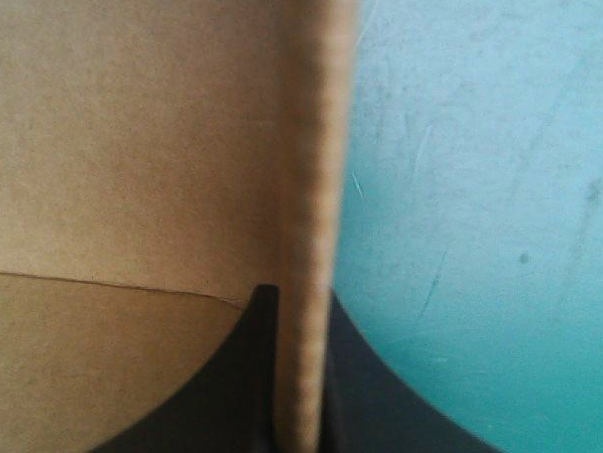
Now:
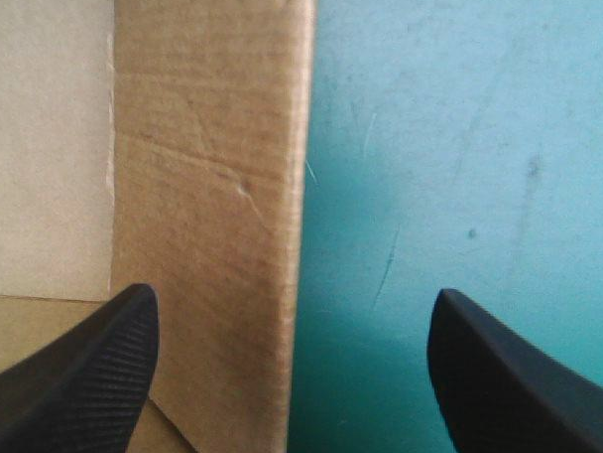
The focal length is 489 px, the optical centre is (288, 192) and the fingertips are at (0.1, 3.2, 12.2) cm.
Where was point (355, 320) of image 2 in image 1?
[395, 342]
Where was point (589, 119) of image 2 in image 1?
out of view
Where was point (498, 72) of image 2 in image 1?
[564, 88]
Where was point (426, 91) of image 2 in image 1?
[486, 106]
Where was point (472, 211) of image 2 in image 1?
[526, 234]
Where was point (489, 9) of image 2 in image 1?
[559, 21]
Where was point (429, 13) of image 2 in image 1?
[495, 22]
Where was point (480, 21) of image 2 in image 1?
[549, 33]
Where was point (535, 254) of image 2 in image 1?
[589, 281]
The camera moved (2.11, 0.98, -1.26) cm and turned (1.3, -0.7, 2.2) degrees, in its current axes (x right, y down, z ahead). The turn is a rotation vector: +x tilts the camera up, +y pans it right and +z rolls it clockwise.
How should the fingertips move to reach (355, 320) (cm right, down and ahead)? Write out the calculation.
Match in image 1: (395, 342)
Lens distortion: small
Corrected for the turn = (395, 342) rotated by (-1.3, 0.7, -2.2) degrees = (408, 350)
Disparity in x = 408 - 355 = 53 px
Pixels from centre = 408 - 288 = 120 px
Depth = (focal length · move right - pixels from centre · move ahead) / disparity = (489 · 2.11 - 120 · (-1.26)) / 53 = (1031.79 - (-151.2)) / 53 = 1182.99 / 53 = 22.3 cm
Right of the camera = (x - centre x) · depth / focal length = (355 - 288) · 22.3 / 489 = 3.1 cm
Down from the camera = (y - centre y) · depth / focal length = (320 - 192) · 22.3 / 489 = 5.8 cm
From the fingertips = (right, down, depth) - fingertips = (3.1, 5.8, 22.3) - (0.1, 3.2, 12.2) = (3.0, 2.6, 10.1) cm
Is that point where the fingertips would close? no
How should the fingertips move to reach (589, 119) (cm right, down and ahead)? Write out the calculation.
Match in image 1: out of view, so can't triangulate
Estimated depth ≈ 20.5 cm
Right of the camera = (x - centre x) · depth / focal length = (589 - 288) · 20.5 / 489 = 12.6 cm
Down from the camera = (y - centre y) · depth / focal length = (119 - 192) · 20.5 / 489 = -3.1 cm
From the fingertips = (right, down, depth) - fingertips = (12.6, -3.1, 20.5) - (0.1, 3.2, 12.2) = (12.5, -6.3, 8.3) cm
Is that point where the fingertips would close? no
